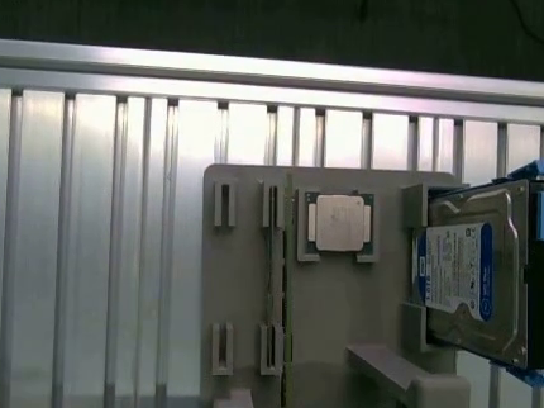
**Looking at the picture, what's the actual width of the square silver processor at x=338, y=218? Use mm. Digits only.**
48

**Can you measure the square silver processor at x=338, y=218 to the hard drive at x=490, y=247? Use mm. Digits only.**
123

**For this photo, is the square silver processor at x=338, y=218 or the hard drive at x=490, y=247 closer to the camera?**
hard drive

